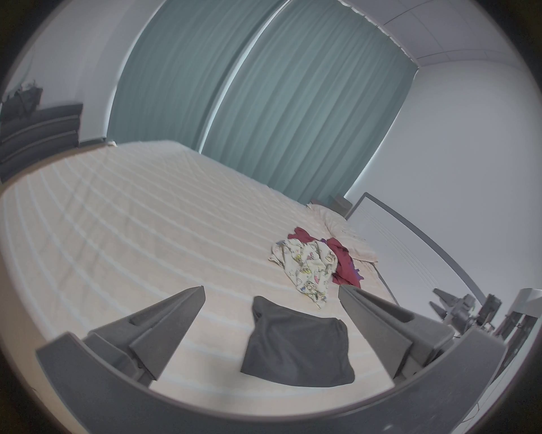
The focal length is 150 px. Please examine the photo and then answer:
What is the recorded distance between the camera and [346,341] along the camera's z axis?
337mm

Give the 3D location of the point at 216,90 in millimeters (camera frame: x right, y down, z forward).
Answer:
(-540, -1280, 1143)

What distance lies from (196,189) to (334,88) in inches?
64.96

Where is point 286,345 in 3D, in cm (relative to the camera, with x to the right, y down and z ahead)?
(3.9, 30.4, 27.5)

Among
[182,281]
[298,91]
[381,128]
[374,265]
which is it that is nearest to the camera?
[182,281]

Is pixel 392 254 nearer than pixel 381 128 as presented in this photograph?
Yes

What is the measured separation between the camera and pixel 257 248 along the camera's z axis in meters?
0.566

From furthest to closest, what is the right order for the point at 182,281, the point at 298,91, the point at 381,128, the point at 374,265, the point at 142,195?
the point at 381,128 > the point at 298,91 > the point at 374,265 > the point at 142,195 > the point at 182,281

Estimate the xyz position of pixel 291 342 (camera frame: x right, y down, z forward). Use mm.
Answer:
(52, 306, 285)

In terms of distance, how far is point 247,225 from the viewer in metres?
0.667

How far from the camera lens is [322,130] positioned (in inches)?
53.95

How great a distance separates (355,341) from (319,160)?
5.287 ft

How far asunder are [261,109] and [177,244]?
57.80 inches

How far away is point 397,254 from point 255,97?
5.996ft

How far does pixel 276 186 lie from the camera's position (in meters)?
1.682

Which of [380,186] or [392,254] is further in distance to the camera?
[380,186]

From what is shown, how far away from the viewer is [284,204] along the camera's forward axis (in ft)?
3.800

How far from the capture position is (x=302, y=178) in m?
1.646

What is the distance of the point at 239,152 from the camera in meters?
1.485

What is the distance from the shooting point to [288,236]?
29.26 inches

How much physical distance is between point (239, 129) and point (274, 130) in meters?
0.360

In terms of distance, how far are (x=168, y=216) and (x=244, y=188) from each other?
637mm

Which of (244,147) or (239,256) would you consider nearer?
(239,256)
